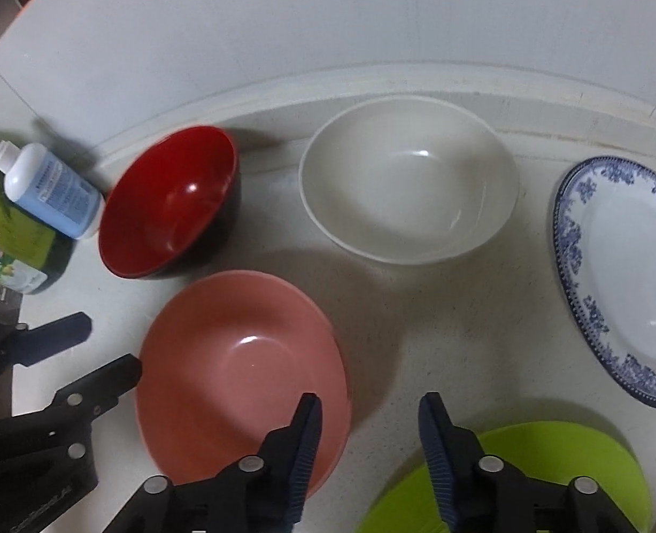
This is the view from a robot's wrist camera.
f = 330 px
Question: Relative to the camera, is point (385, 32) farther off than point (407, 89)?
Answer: no

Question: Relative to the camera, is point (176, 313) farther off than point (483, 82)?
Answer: no

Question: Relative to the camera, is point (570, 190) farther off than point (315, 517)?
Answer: yes

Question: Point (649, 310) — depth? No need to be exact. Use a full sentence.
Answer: Along the camera's viewing axis, point (649, 310) is 158 mm out.

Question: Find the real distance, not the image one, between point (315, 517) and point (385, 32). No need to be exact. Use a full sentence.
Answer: Point (315, 517) and point (385, 32) are 321 mm apart.

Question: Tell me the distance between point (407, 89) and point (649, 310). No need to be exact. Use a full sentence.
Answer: Measured in 3D, the distance from point (407, 89) to point (649, 310) is 251 mm.

